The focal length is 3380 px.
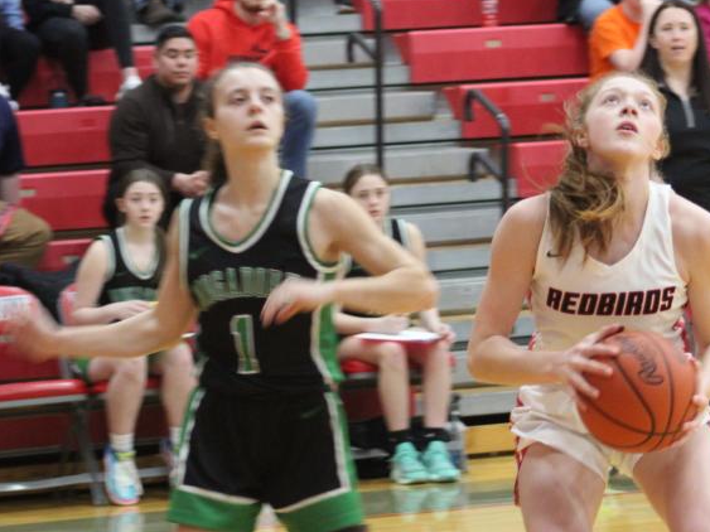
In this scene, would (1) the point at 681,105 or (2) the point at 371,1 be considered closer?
(1) the point at 681,105

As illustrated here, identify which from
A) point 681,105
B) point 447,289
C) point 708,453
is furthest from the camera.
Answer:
point 447,289

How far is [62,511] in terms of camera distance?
623 inches

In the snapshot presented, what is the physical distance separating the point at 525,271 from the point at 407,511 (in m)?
7.10

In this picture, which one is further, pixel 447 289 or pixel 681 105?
pixel 447 289

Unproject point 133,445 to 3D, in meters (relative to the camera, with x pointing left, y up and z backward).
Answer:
(1.05, -0.85, -16.09)

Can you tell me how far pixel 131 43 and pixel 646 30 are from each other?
4.38 metres

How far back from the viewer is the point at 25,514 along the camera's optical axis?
15.7m

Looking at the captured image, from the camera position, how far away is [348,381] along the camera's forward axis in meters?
16.9

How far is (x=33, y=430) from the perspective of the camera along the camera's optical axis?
17.0 metres

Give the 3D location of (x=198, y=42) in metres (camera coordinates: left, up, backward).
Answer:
(0.84, 1.21, -18.31)

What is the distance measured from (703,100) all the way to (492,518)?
2119 millimetres

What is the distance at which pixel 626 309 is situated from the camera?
7.75m

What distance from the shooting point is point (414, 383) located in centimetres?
1734

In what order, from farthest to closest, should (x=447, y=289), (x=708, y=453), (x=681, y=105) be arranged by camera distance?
(x=447, y=289) → (x=681, y=105) → (x=708, y=453)

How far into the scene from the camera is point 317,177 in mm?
19810

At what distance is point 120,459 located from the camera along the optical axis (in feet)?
52.3

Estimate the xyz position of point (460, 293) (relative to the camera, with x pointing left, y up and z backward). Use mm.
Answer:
(-591, -151, -18866)

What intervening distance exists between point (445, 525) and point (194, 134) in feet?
12.1

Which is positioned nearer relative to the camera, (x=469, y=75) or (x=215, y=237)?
(x=215, y=237)

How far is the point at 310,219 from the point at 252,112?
0.29m

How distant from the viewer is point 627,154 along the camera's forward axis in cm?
776

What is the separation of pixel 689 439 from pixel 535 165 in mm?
12084
